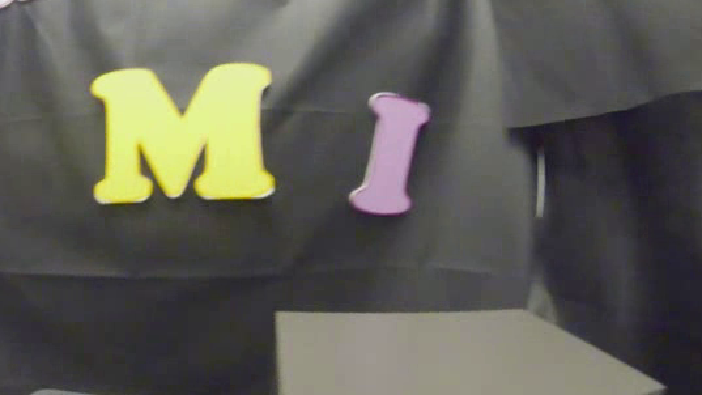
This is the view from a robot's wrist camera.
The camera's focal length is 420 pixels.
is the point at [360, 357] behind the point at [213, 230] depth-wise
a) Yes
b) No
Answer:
b
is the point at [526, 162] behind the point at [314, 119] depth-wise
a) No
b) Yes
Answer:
b
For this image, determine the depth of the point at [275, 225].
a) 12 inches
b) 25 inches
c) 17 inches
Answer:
b
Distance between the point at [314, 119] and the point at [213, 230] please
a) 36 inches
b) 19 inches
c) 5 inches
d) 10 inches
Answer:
d
